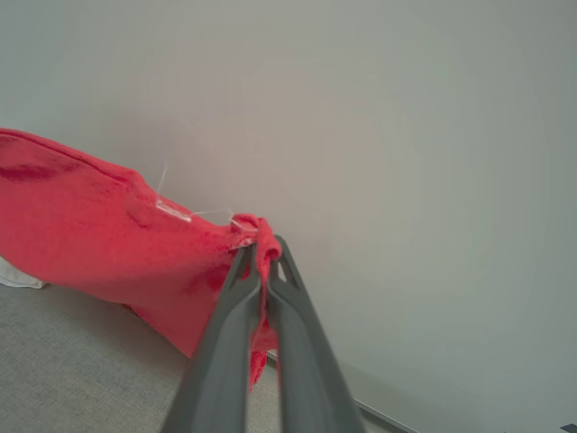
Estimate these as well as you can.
For the surface at (x=558, y=323) and the surface at (x=561, y=390), whose distance to the camera is larger? Reply in plain English.
The surface at (x=561, y=390) lies farther out.
For the surface at (x=478, y=180) and the surface at (x=469, y=78), whose distance to the camera is larger? Reply in plain English.
The surface at (x=478, y=180) lies farther out.
For the surface at (x=46, y=298) and the surface at (x=472, y=280), whose distance to the camera is larger? Reply in plain English.
The surface at (x=472, y=280) lies farther out.
What is the depth value of the surface at (x=307, y=91)? Reply in plain English.
The camera is 28.6 centimeters from the surface at (x=307, y=91).
How far is the surface at (x=561, y=390) away from the surface at (x=46, y=298)? Reply in plain English.
Close to 62.3 centimeters.
How far apart are the surface at (x=558, y=323) and the surface at (x=478, y=180) in real space, point to point? Reply in plain English.
They're about 20.1 centimeters apart.
How far is the surface at (x=469, y=78) to the surface at (x=472, y=280)? Reply in plain English.
My estimate is 21.3 centimeters.
